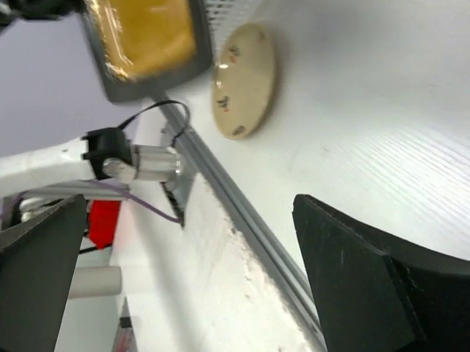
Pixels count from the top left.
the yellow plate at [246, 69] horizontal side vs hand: right
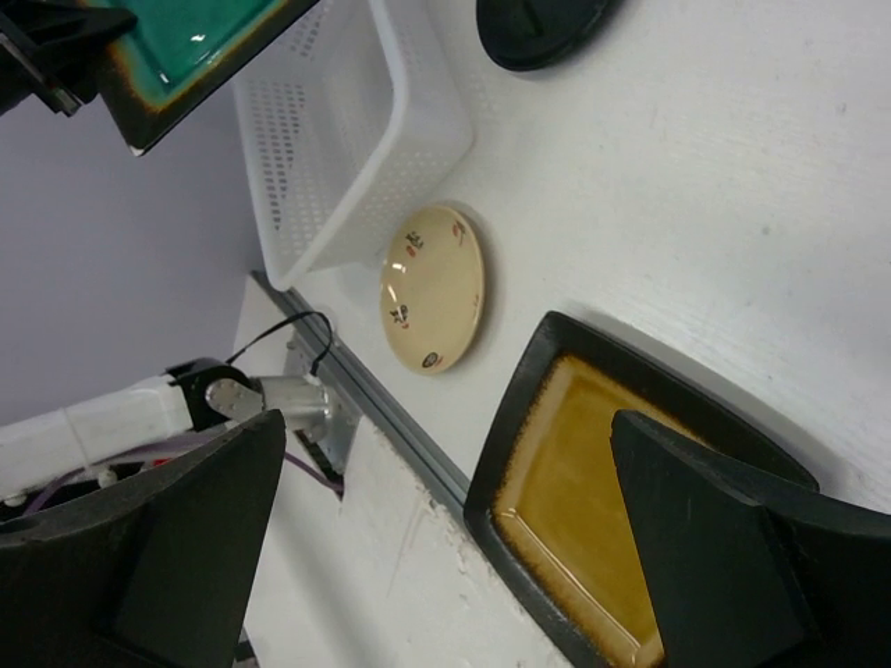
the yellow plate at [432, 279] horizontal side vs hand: left
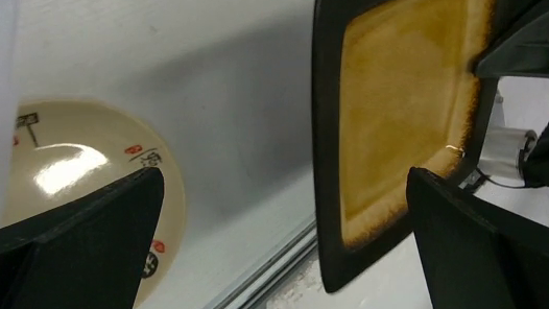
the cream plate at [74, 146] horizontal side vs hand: left
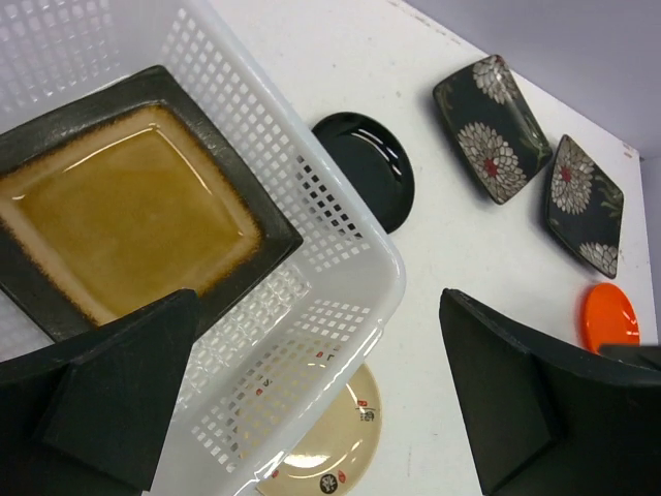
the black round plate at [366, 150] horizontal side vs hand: right
